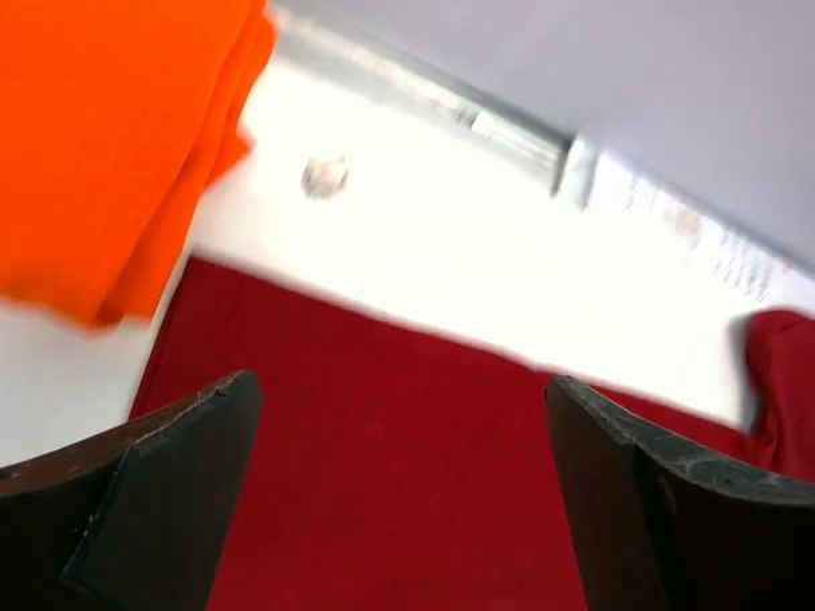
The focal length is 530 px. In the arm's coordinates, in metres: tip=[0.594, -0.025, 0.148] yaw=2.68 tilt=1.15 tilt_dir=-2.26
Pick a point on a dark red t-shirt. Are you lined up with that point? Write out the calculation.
Dark red t-shirt: pixel (389, 496)
Where the gripper would land if it went straight down: (300, 408)
Offset right in the image ~ 0.048 m
Offset up in the image ~ -0.043 m
Image right, in the arm's axes = (cos(yaw), sin(yaw)) = (cos(2.68), sin(2.68)) = (-0.895, 0.445)
Image up, in the arm's axes = (-sin(yaw), cos(yaw)) = (-0.445, -0.895)
Move = offset right * image right + offset up * image up = 0.048 * (-0.895, 0.445) + (-0.043) * (-0.445, -0.895) = (-0.024, 0.060) m
Target = tip + move = (0.594, -0.025) + (-0.024, 0.060) = (0.570, 0.035) m
Distance to move = sqrt((-0.024)**2 + 0.060**2) = 0.065 m
Lined up (within 0.02 m)? 0.065 >= 0.02, so no
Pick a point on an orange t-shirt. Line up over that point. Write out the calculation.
Orange t-shirt: pixel (94, 134)
Where the gripper would land if it went straight down: (300, 408)
Offset right in the image ~ -0.096 m
Offset up in the image ~ 0.106 m
Image right, in the arm's axes = (cos(yaw), sin(yaw)) = (cos(2.68), sin(2.68)) = (-0.895, 0.445)
Image up, in the arm's axes = (-sin(yaw), cos(yaw)) = (-0.445, -0.895)
Move = offset right * image right + offset up * image up = -0.096 * (-0.895, 0.445) + 0.106 * (-0.445, -0.895) = (0.039, -0.138) m
Target = tip + move = (0.594, -0.025) + (0.039, -0.138) = (0.633, -0.163) m
Distance to move = sqrt(0.039**2 + (-0.138)**2) = 0.143 m
Lined up before the move (within 0.02 m)? 0.143 >= 0.02, so no
